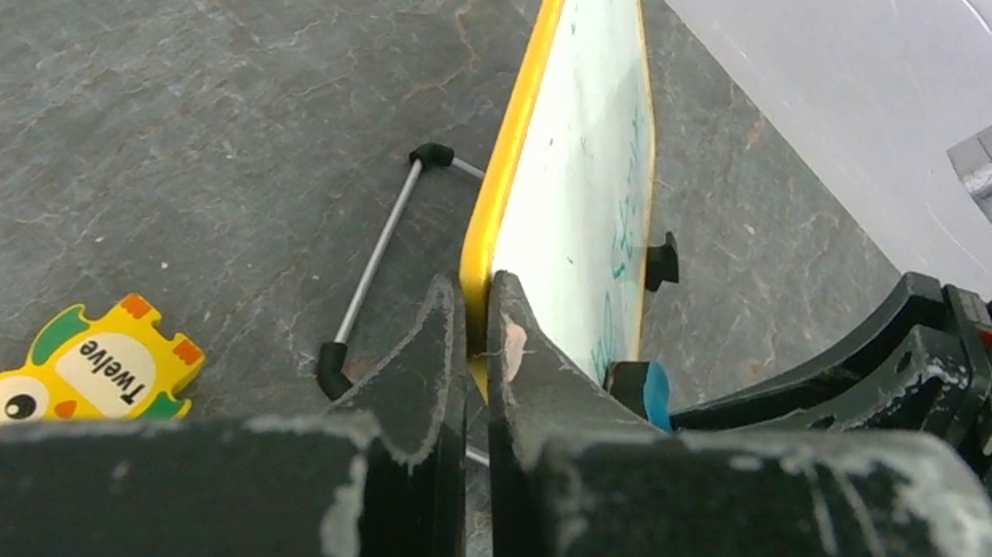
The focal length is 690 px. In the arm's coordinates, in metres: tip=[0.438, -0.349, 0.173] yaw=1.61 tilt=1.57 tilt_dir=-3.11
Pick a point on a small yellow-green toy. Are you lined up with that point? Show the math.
Small yellow-green toy: at (104, 370)
Spot straight below the gripper: (481, 291)
Offset right in the picture ≈ -0.073 m
Offset up in the picture ≈ 0.024 m (as if seen from straight overhead; perspective puts the point's pixel below the landing spot)
Picture right, in the arm's axes = (cos(yaw), sin(yaw)) = (cos(1.61), sin(1.61)) = (-0.039, 0.999)
Picture up, in the arm's axes = (-sin(yaw), cos(yaw)) = (-0.999, -0.039)
Move = offset right × picture right + offset up × picture up = -0.073 × (-0.039, 0.999) + 0.024 × (-0.999, -0.039) = (-0.021, -0.074) m
New position = tip + move = (0.438, -0.349) + (-0.021, -0.074) = (0.417, -0.423) m
Length of the move = √((-0.021)² + (-0.074)²) = 0.077 m
Lined up (within 0.02 m)? 0.077 ≥ 0.02, so no
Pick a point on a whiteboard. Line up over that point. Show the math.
Whiteboard: at (557, 231)
Spot straight below the gripper: (481, 291)
Offset right in the picture ≈ 0.033 m
Offset up in the picture ≈ 0.039 m
Picture right, in the arm's axes = (cos(yaw), sin(yaw)) = (cos(1.61), sin(1.61)) = (-0.039, 0.999)
Picture up, in the arm's axes = (-sin(yaw), cos(yaw)) = (-0.999, -0.039)
Move = offset right × picture right + offset up × picture up = 0.033 × (-0.039, 0.999) + 0.039 × (-0.999, -0.039) = (-0.040, 0.031) m
New position = tip + move = (0.438, -0.349) + (-0.040, 0.031) = (0.398, -0.318) m
Length of the move = √((-0.040)² + 0.031²) = 0.051 m
Already lined up (within 0.02 m)? 0.051 ≥ 0.02, so no
